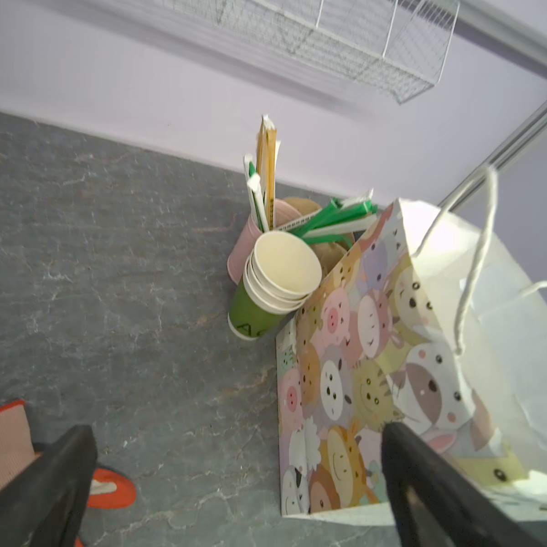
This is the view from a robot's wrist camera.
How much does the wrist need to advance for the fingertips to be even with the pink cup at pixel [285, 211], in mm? 412 mm
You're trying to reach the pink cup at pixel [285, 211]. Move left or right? right
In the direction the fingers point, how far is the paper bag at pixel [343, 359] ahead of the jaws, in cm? 15.8 cm
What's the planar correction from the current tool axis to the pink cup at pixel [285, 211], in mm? right 89 mm, then down 56 mm
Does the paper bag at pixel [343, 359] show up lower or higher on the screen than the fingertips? higher
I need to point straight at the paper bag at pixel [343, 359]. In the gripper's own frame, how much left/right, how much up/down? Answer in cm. right 10.6 cm, then down 11.2 cm
